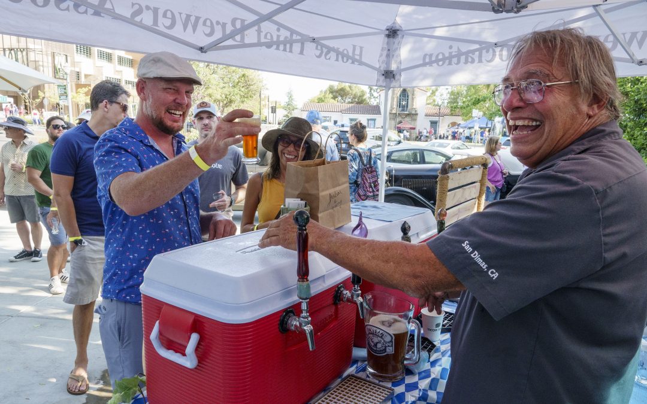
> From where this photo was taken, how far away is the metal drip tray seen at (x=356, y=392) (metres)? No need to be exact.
1.23
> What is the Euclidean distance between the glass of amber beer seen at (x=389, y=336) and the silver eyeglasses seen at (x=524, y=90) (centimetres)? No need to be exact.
65
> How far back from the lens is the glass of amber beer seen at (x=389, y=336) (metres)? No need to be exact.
1.27
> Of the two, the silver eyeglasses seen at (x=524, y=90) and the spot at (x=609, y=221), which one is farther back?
silver eyeglasses seen at (x=524, y=90)
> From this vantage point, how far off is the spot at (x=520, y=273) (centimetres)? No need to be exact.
93
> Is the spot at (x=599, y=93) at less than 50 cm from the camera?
no
